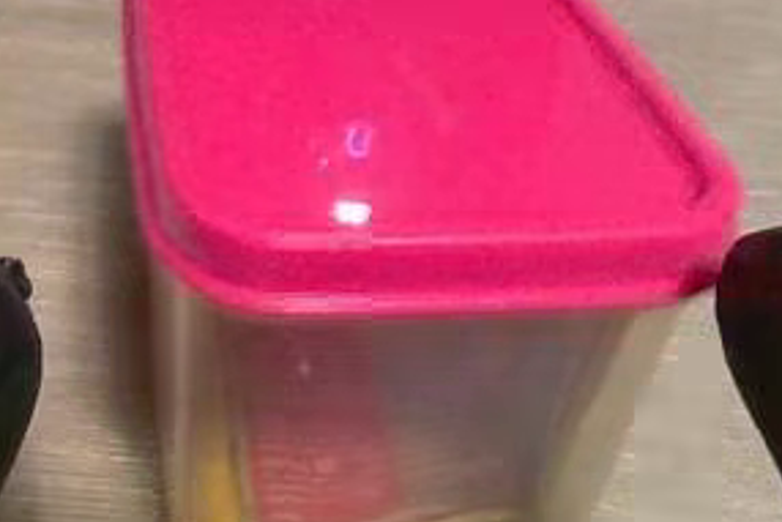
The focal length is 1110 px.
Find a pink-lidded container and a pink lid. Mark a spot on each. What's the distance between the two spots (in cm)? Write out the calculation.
Pink-lidded container: at (433, 209), depth ≈ 11.7 cm
Pink lid: at (389, 118), depth ≈ 13.4 cm
Gap in the image plane ≈ 1.1 cm
Depth gap = 13.4 − 11.7 = 1.7 cm
Distance = √(gap in the image plane² + depth gap²) = √(1.1² + 1.7²) = 2.0 cm
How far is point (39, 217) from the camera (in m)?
0.220
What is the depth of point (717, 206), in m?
0.119
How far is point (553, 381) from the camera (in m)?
0.127
